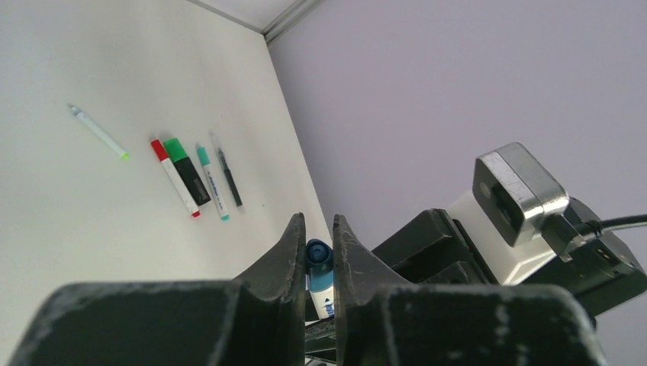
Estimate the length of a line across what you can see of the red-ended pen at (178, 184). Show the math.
Real size ≈ 12.3 cm
Endpoints: (153, 140), (197, 216)
Apparent size = sqrt((197 - 153)^2 + (216 - 140)^2) = 88 px
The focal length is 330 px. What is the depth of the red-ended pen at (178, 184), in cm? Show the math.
Depth = focal length * real size / apparent size = 330 * 12.3 / 88 = 46.1 cm
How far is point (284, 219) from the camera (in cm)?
62.8
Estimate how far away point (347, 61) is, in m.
0.754
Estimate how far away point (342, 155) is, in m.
0.766
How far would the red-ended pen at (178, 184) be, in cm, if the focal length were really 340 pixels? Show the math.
Depth = focal length * real size / apparent size = 340 * 12.3 / 88 = 47.5 cm
